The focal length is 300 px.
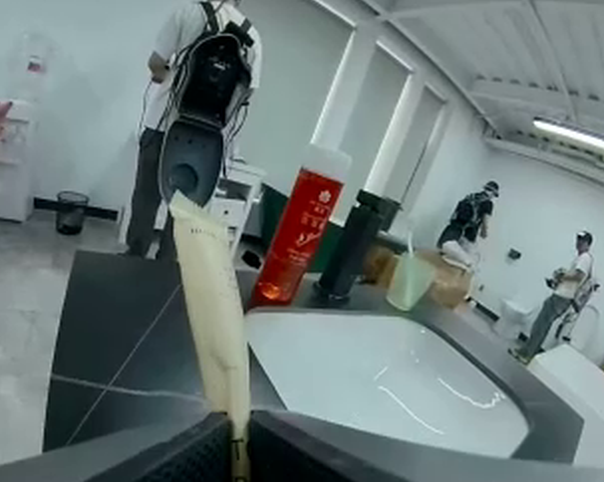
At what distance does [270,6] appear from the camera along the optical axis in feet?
8.012

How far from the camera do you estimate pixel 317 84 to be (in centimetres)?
305.4

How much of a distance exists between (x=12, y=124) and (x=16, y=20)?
879mm

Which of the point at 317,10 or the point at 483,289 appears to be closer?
the point at 317,10

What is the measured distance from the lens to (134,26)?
1.839 meters

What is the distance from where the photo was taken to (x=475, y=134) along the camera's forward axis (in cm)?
462.6

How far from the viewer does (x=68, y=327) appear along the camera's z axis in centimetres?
20.3

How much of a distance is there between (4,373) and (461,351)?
1.362 m

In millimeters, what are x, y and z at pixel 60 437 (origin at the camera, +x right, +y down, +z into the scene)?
(-144, 122, 124)

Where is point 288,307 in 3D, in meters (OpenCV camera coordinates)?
(-0.018, 0.093, 0.412)

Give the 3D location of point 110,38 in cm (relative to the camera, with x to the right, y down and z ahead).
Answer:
(-135.7, -159.4, 177.3)

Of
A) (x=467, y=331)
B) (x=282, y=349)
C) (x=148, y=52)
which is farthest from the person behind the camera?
(x=148, y=52)

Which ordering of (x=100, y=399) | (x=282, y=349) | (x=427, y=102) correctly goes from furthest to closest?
(x=427, y=102) → (x=282, y=349) → (x=100, y=399)

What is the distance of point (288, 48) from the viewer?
2.708m

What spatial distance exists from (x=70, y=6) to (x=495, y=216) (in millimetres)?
5855

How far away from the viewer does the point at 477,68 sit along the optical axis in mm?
3438

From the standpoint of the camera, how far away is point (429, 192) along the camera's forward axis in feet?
14.801

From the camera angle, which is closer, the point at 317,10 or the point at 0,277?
the point at 0,277

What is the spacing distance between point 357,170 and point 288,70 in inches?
58.95

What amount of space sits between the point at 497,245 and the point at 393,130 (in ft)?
8.383

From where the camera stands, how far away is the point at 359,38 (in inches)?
118.46

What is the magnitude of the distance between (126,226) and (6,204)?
902 millimetres

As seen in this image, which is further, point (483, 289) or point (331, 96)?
point (483, 289)
